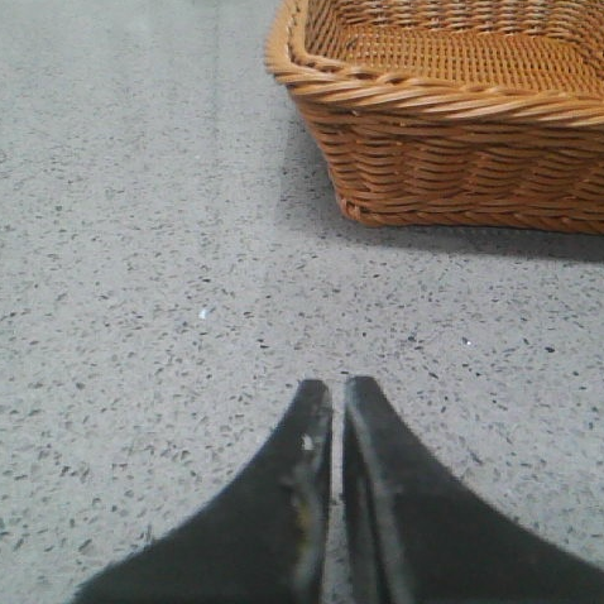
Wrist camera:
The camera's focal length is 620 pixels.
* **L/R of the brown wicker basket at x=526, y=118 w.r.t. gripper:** right
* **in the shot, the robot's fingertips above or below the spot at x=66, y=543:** above
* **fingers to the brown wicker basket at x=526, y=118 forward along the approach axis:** 4.2 inches
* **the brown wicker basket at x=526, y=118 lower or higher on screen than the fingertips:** higher
